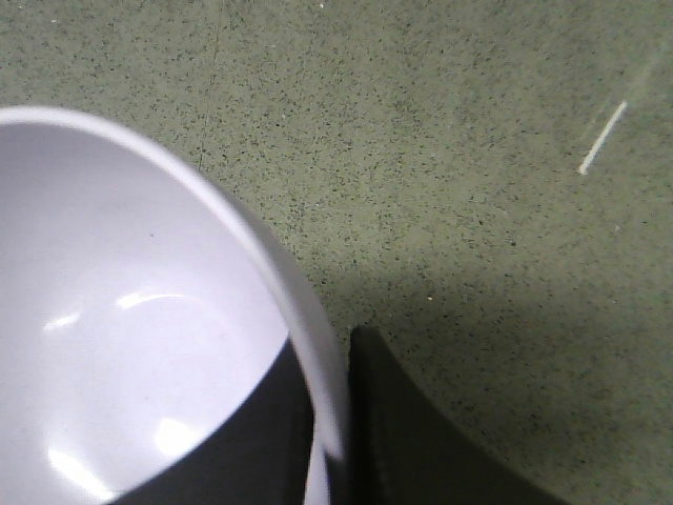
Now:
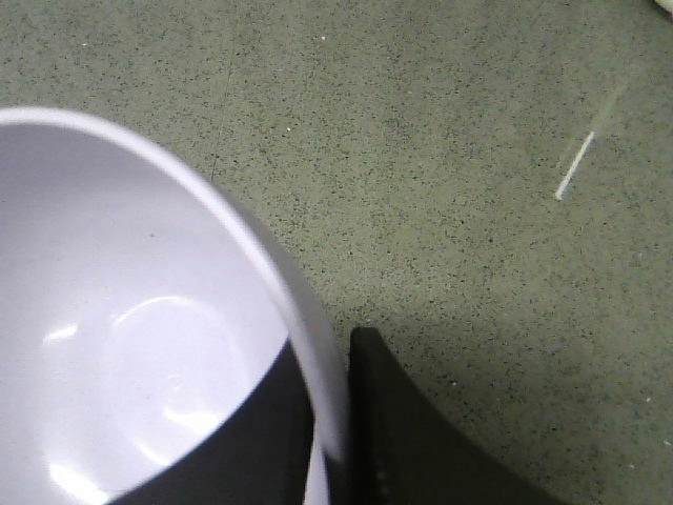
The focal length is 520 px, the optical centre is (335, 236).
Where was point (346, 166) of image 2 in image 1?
[349, 159]
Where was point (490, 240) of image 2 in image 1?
[514, 244]
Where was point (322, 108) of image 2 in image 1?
[321, 91]
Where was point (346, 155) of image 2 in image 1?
[349, 146]
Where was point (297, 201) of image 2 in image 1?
[293, 201]
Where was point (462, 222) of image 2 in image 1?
[480, 223]
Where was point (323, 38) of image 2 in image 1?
[321, 6]
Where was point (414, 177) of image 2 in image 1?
[426, 170]
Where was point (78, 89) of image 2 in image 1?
[48, 74]
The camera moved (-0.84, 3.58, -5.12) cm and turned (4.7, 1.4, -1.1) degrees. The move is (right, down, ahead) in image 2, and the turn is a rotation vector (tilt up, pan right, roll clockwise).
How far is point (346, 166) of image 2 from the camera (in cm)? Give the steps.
Match in image 1: (349, 159)
Lens distortion: small
Without the rotation = (349, 159) rotated by (-4.7, -1.4, 1.1) degrees = (337, 202)
Shift in y = 202 - 166 = 36 px
Pixels from centre = 202 - 236 = -34 px
Depth = (focal length * move down - pixels from centre * move ahead) / shift = (520 * 3.58 - (-34) * (-5.12)) / 36 = (1861.6 - 174.08) / 36 = 1687.52 / 36 = 46.9 cm
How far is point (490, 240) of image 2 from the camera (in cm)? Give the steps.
Match in image 1: (514, 244)
Lens distortion: small
Without the rotation = (514, 244) rotated by (-4.7, -1.4, 1.1) degrees = (500, 290)
Shift in y = 290 - 240 = 50 px
Pixels from centre = 290 - 236 = 54 px
Depth = (focal length * move down - pixels from centre * move ahead) / shift = (520 * 3.58 - 54 * (-5.12)) / 50 = (1861.6 - (-276.48)) / 50 = 2138.08 / 50 = 42.8 cm
